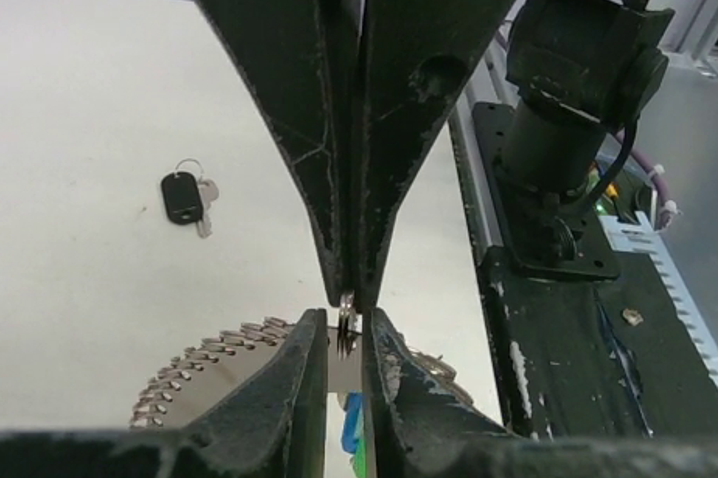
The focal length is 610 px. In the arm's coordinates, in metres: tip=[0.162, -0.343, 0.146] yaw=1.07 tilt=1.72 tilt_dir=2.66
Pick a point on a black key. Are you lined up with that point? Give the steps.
Black key: pixel (179, 187)
Spot straight below the gripper: (343, 317)
Error right in the image ≈ -0.091 m
Error up in the image ≈ 0.209 m
Image right, in the arm's axes = (cos(yaw), sin(yaw)) = (cos(1.07), sin(1.07)) = (0.480, 0.877)
Image up, in the arm's axes = (-sin(yaw), cos(yaw)) = (-0.877, 0.480)
Move = error right * image right + error up * image up = -0.091 * (0.480, 0.877) + 0.209 * (-0.877, 0.480) = (-0.227, 0.021) m
New position = tip + move = (0.162, -0.343) + (-0.227, 0.021) = (-0.065, -0.322) m
Length of the move = sqrt((-0.227)^2 + 0.021^2) = 0.228 m
Lined up (within 0.02 m)? 0.228 >= 0.02, so no
